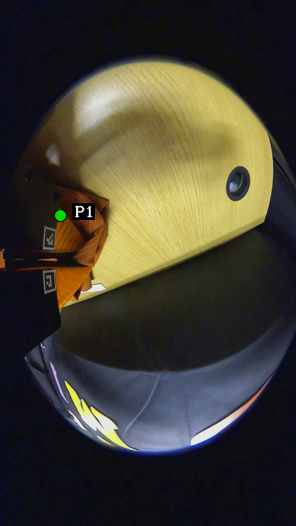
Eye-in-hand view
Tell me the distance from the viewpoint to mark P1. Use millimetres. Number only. 70
